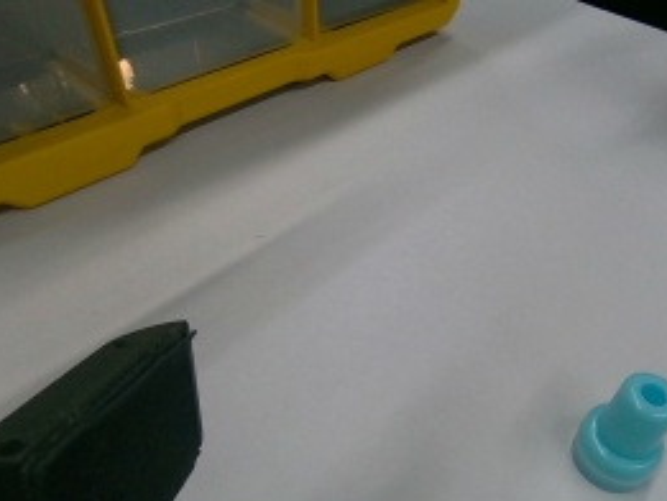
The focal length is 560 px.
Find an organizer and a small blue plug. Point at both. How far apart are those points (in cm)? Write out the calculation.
Organizer: pixel (26, 93), depth: about 22.7 cm
Small blue plug: pixel (624, 428), depth: about 16.2 cm
Offset in the image plane: about 25.3 cm
Depth offset = 22.7 - 16.2 = 6.5 cm
Straight-line distance = sqrt(offset in the image plane^2 + depth offset^2) = sqrt(25.3^2 + 6.5^2) = 26.1 cm
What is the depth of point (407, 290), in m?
0.228
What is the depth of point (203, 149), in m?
0.283
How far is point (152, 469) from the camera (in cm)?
7.6
